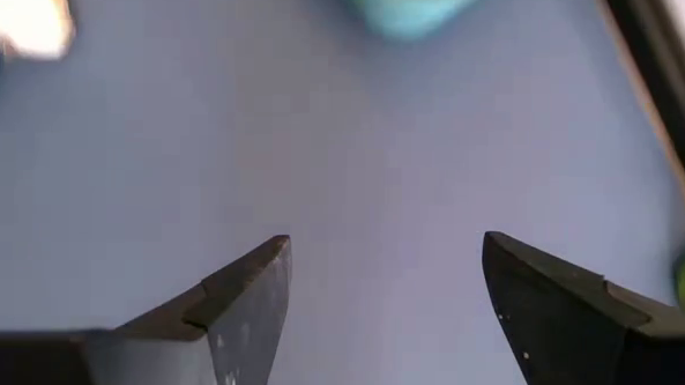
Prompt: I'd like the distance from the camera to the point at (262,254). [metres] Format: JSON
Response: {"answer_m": 0.089}

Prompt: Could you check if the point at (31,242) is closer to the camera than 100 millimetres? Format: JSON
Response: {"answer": false}

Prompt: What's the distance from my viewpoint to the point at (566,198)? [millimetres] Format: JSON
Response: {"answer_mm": 234}

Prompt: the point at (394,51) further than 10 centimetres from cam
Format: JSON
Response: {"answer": true}

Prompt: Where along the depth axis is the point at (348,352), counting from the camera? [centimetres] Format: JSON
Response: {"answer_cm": 23.2}

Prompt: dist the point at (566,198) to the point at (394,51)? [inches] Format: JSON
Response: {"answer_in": 5.6}

